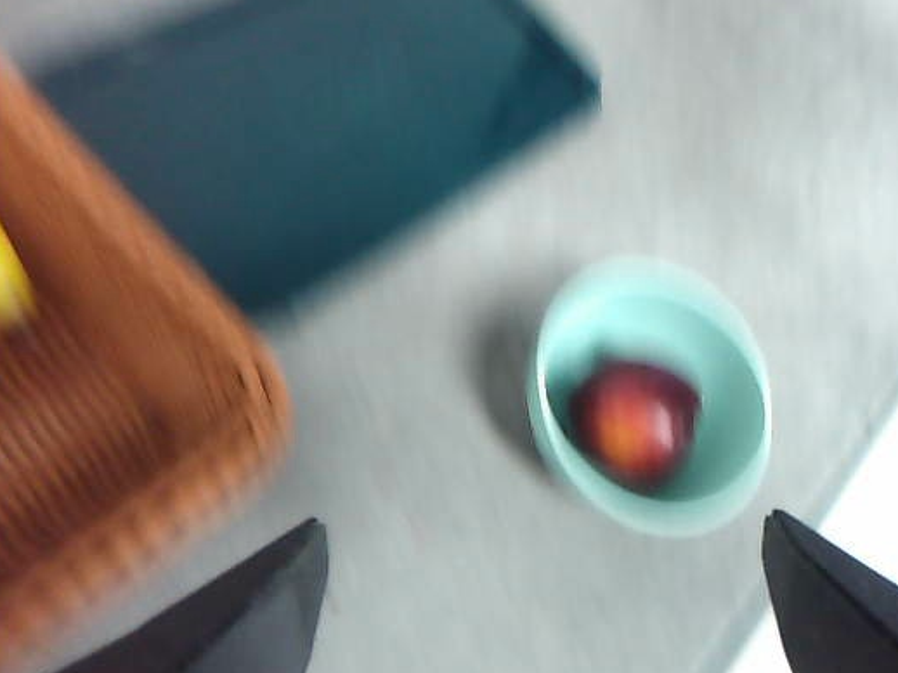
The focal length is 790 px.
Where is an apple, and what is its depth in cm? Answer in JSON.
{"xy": [633, 411], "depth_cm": 34.7}
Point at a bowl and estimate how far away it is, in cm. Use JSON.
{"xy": [626, 307], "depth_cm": 40.0}
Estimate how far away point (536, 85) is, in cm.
46.0
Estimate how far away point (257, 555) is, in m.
0.108
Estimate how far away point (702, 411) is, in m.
0.403
